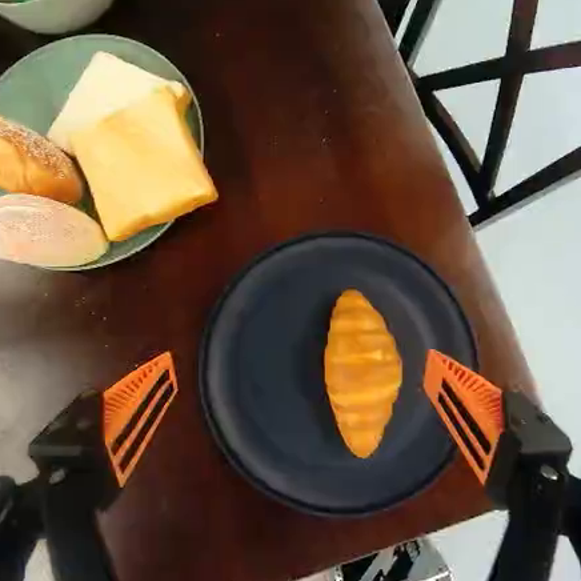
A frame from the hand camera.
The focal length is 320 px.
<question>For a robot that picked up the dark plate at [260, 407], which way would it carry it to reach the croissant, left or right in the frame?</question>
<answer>right</answer>
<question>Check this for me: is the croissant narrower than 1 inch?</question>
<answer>nope</answer>
